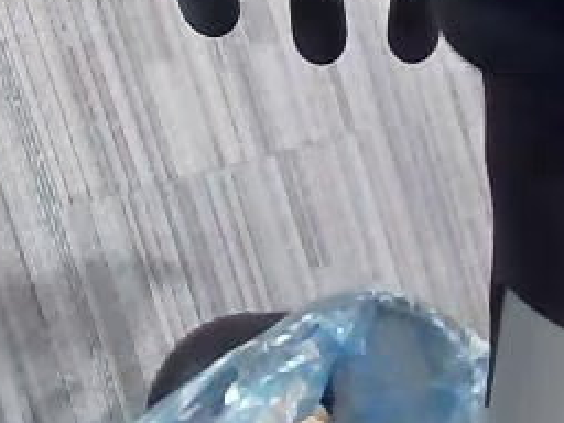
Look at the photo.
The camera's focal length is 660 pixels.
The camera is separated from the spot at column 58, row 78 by 63.3 centimeters.
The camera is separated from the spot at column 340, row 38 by 18.3 centimeters.
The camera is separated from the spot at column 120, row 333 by 64.5 centimeters.
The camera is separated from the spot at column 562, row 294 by 6.6 centimeters.
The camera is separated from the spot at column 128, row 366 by 64.6 centimeters.
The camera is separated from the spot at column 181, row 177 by 66.5 centimeters.
